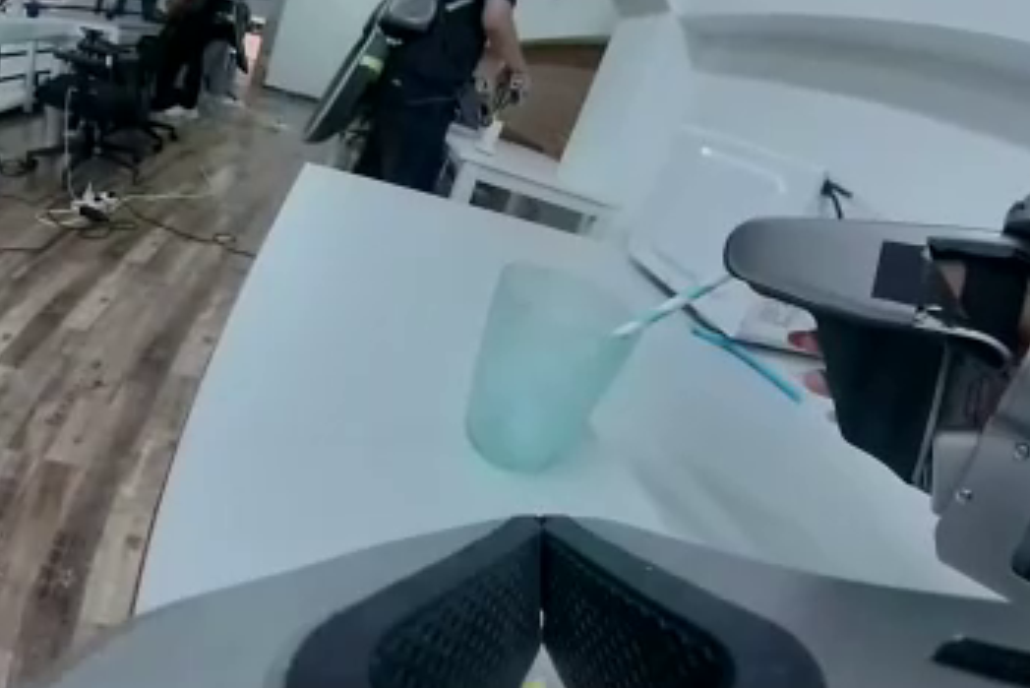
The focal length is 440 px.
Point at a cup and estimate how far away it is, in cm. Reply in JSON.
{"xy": [547, 367], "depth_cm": 20.2}
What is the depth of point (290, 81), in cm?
442.9
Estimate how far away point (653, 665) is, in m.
0.067
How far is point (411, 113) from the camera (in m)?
1.356
